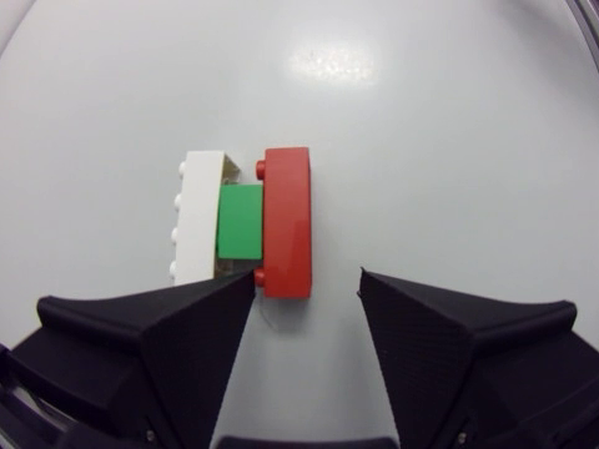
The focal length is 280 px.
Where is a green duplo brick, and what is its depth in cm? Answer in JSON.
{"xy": [238, 238], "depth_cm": 11.5}
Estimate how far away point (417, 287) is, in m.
0.089
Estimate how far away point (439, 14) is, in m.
0.167
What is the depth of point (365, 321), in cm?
13.8
